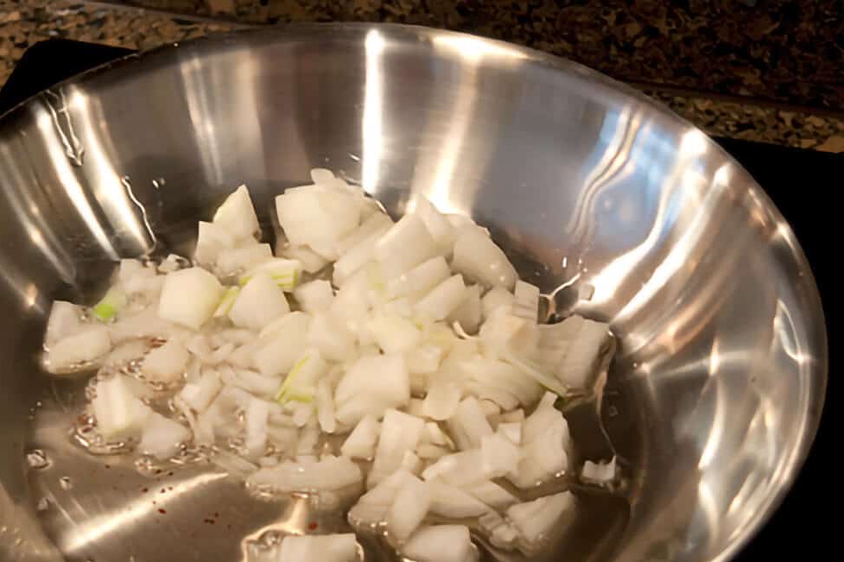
Question: For this image, determine the depth of the chopped onion located at (x=307, y=476). I need it in cm.
Answer: 40.2 cm

Question: Taking depth into account, what's the distance between the chopped onion located at (x=307, y=476) and the spot at pixel (x=365, y=208) in cm?
Answer: 9.8 cm

Question: Check: the onion piece with green edge located at (x=276, y=273) nearer than 99 cm to camera?
Answer: yes

Question: I'd like the distance from the camera to the spot at pixel (x=365, y=208). I need it in cm.
Answer: 46.3 cm

Question: Distance of the spot at pixel (x=248, y=130) from camera < 73 cm?
Answer: yes

